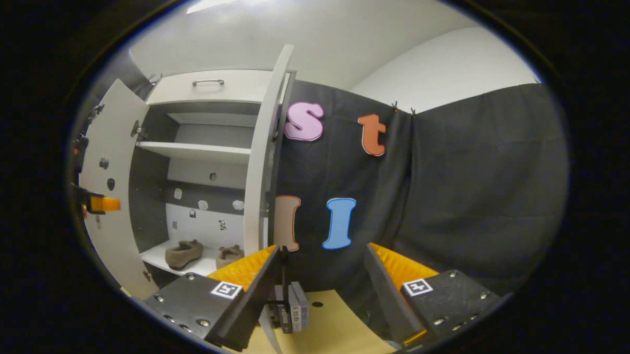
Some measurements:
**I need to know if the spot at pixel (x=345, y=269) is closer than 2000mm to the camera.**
Yes.

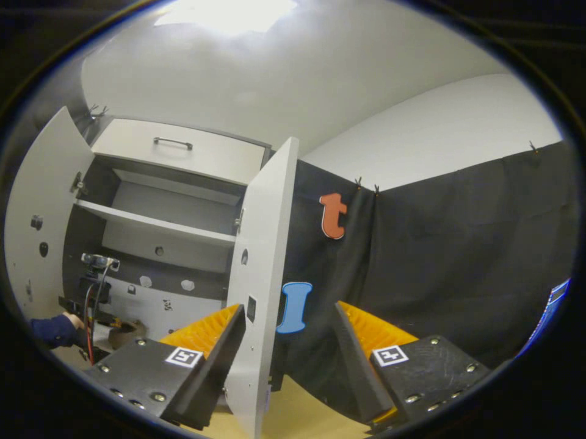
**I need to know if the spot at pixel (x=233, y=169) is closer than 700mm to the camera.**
Yes.

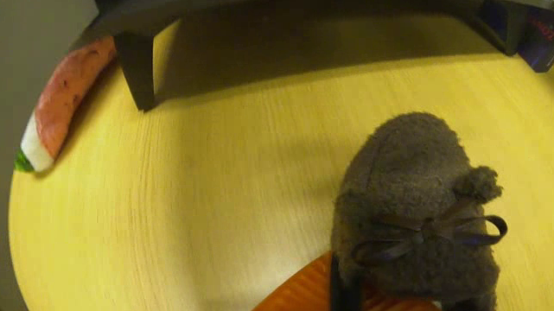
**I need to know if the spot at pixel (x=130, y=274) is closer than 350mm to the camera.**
Yes.

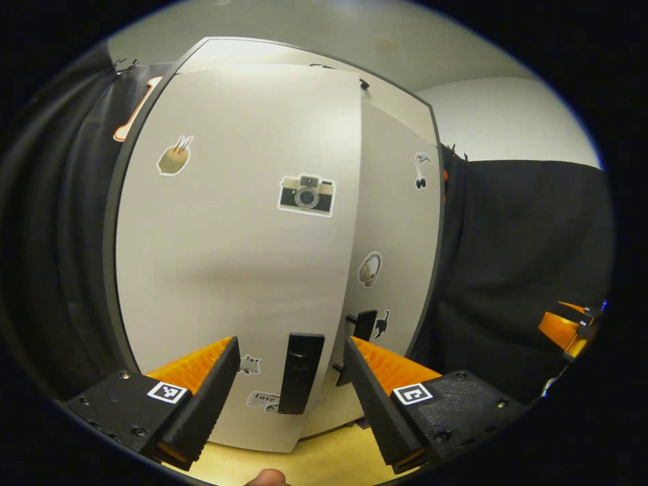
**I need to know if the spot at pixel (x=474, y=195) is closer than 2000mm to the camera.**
Yes.

